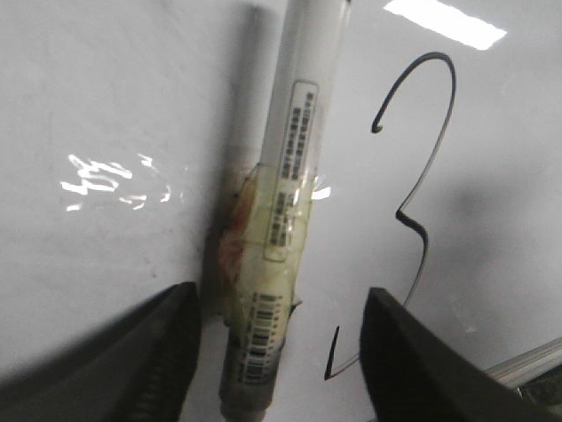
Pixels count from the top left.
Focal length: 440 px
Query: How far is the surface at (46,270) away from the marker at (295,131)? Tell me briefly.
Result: Looks like 6.5 cm.
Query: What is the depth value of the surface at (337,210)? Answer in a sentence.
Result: The surface at (337,210) sits about 15.6 cm away.
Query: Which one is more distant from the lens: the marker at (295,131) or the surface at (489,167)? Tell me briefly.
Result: The surface at (489,167).
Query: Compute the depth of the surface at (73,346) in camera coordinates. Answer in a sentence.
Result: The camera is 10.9 cm from the surface at (73,346).
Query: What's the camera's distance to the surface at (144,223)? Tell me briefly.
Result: About 11.3 cm from the camera.
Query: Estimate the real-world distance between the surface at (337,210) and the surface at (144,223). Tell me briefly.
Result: Looks like 7.0 cm.
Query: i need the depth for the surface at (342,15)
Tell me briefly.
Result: Looks like 10.1 cm.
